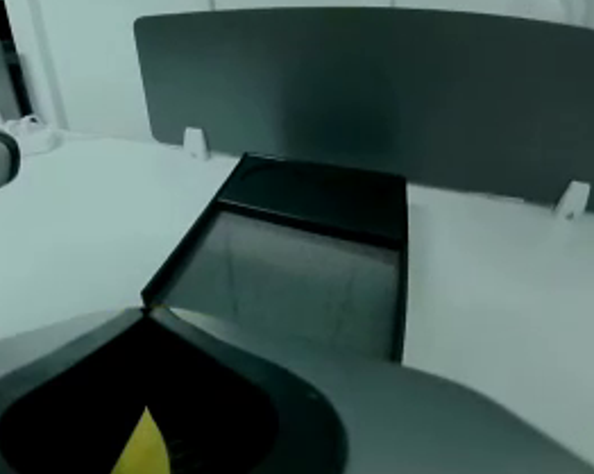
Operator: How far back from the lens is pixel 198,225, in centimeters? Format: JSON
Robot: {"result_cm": 34.3}
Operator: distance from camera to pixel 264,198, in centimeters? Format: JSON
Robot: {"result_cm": 38.5}
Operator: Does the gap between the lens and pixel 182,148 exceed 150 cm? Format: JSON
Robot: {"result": false}
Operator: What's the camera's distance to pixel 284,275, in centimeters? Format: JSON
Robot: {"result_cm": 32.9}
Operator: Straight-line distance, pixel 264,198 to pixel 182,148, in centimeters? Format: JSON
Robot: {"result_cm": 30.3}
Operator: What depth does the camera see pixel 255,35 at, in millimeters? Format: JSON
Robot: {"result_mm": 424}
